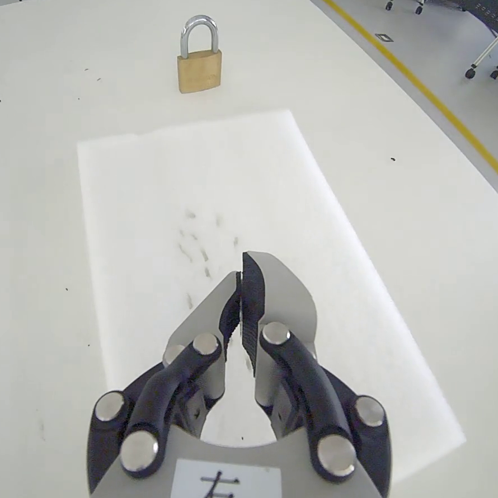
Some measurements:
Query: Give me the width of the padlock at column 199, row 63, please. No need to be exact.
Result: 41 millimeters
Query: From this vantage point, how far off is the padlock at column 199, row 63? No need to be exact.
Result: 256 millimeters
